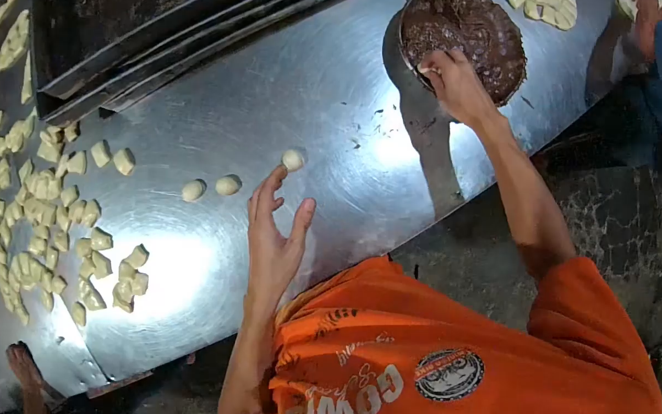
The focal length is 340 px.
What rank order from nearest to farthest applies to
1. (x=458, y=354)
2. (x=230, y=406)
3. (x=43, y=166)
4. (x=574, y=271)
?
(x=458, y=354), (x=574, y=271), (x=230, y=406), (x=43, y=166)

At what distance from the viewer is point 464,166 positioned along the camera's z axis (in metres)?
0.564

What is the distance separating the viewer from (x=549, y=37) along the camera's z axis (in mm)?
558

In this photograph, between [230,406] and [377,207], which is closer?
[230,406]

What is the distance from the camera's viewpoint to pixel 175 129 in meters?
0.542

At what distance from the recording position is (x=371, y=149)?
0.557 metres

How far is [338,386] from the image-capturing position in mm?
288

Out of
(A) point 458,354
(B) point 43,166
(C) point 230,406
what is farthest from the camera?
(B) point 43,166

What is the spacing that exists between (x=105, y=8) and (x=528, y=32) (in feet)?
2.676

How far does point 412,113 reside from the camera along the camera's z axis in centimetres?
55.3

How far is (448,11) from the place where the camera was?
20.07 inches

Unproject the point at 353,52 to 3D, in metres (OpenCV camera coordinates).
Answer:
(0.041, -0.269, 0.551)

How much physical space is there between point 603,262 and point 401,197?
174.5cm

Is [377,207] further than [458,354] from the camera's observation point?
Yes

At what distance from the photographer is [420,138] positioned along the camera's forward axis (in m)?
0.557

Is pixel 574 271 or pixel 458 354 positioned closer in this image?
pixel 458 354

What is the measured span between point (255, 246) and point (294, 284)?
182mm

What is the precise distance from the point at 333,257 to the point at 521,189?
315mm

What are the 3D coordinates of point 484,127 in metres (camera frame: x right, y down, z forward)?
(0.208, -0.103, 0.416)

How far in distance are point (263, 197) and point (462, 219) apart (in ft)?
3.679

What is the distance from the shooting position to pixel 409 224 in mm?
565

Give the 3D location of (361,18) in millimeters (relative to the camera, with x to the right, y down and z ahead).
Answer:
(57, -341, 547)

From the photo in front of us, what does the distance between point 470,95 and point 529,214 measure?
0.601 feet
